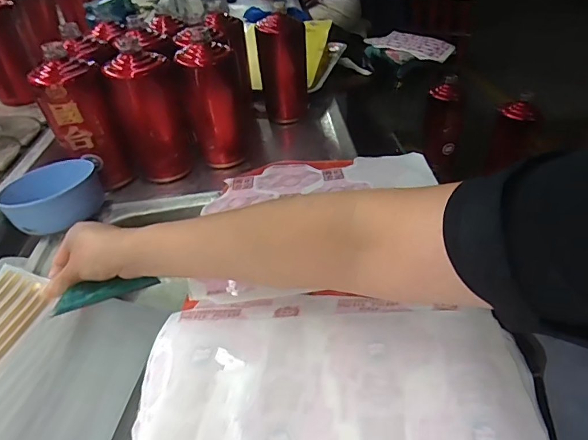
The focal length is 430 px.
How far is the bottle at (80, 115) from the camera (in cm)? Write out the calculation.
Opposite edges: (50, 42), (111, 190)
Real size ≈ 21.8 cm
Apparent size = √((111 − 50)² + (190 − 42)²) = 160 px
Distance = focal length × real size ÷ apparent size = 430 × 21.8 ÷ 160 = 58.6 cm
